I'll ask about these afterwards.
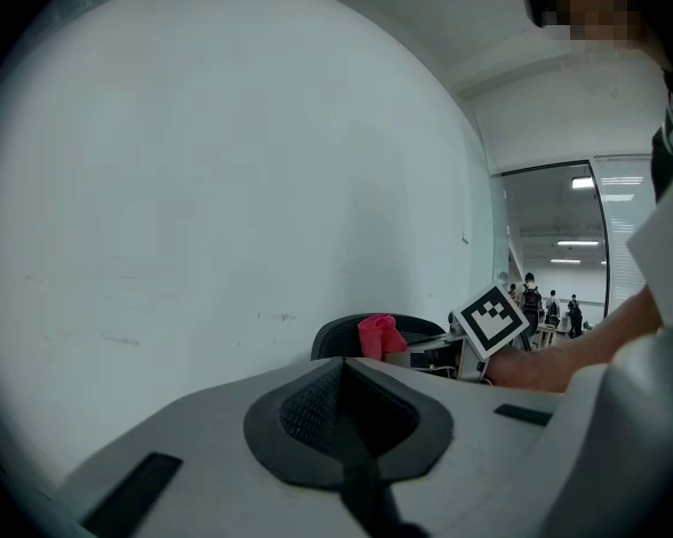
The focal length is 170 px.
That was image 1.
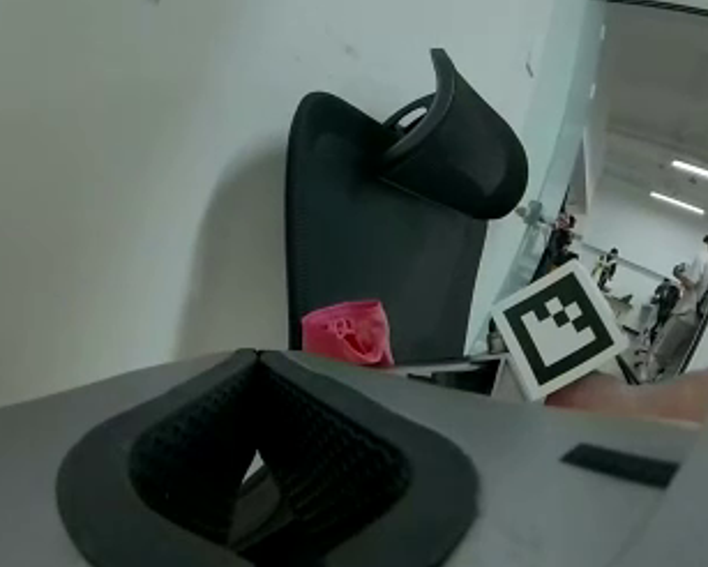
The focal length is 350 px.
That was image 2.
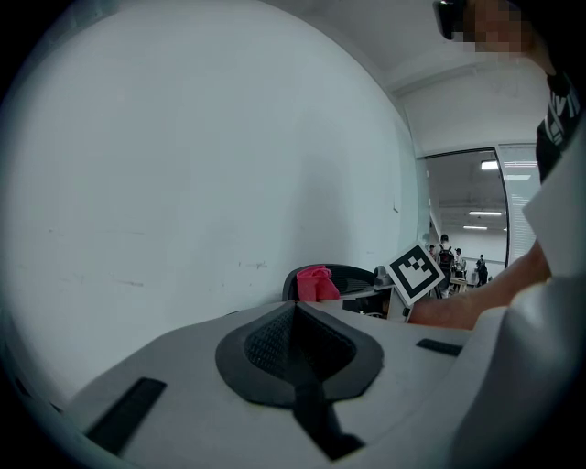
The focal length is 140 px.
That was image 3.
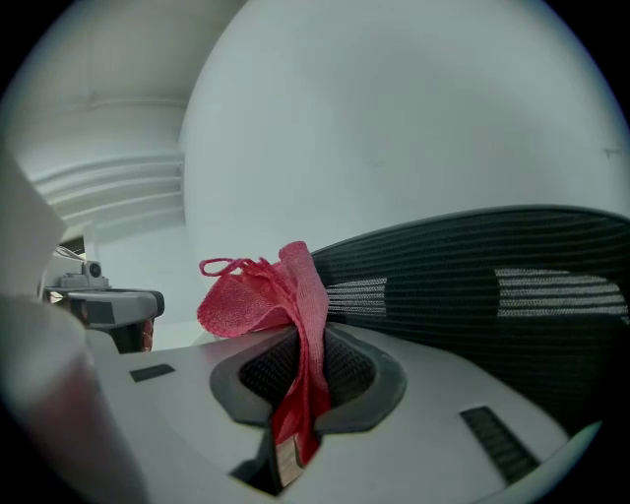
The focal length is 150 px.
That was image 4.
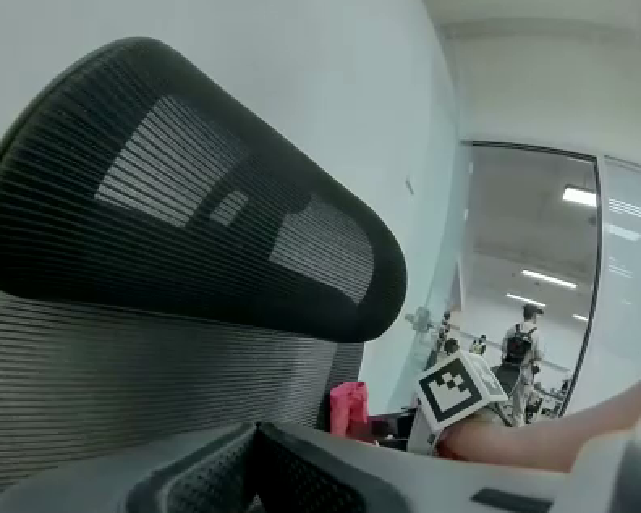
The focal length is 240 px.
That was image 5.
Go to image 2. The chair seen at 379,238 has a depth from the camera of 44.3 cm.
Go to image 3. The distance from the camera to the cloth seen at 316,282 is 21.4 cm.
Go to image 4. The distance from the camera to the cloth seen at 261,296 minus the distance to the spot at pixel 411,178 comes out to -4.5 cm.
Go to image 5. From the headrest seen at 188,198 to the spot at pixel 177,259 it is 3.8 cm.
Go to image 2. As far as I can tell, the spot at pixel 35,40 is 14.4 cm from the camera.
